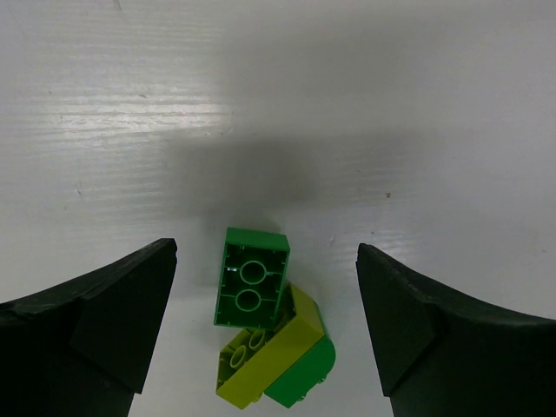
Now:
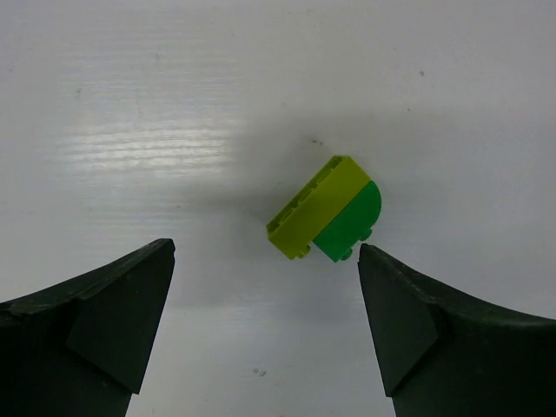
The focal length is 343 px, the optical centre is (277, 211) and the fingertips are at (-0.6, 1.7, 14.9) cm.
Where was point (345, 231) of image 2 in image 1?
[298, 382]
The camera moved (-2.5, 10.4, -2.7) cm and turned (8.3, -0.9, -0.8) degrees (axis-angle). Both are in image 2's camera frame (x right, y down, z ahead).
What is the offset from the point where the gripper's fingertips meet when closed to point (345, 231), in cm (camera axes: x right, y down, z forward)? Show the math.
Same point in image 1: (298, 382)
Lens distortion: small
Without the rotation = (298, 382) rotated by (-8.3, 0.9, 0.8) degrees = (303, 450)
Shift in y = 450 − 231 = 219 px
Pixels from centre = 450 − 211 = 239 px
Depth = (focal length × move down − pixels from centre × move ahead) ÷ shift = (343 × 10.4 − 239 × (-2.7)) ÷ 219 = (3567.2 − (-645.3)) ÷ 219 = 4212.5 ÷ 219 = 19.2 cm
Right of the camera = (x − centre x) × depth ÷ focal length = (345 − 277) × 19.2 ÷ 343 = 3.8 cm
Down from the camera = (y − centre y) × depth ÷ focal length = (231 − 211) × 19.2 ÷ 343 = 1.1 cm
From the fingertips = (right, down, depth) − fingertips = (3.8, 1.1, 19.2) − (-0.6, 1.7, 14.9) = (4.4, -0.6, 4.3) cm
Between the fingers? no
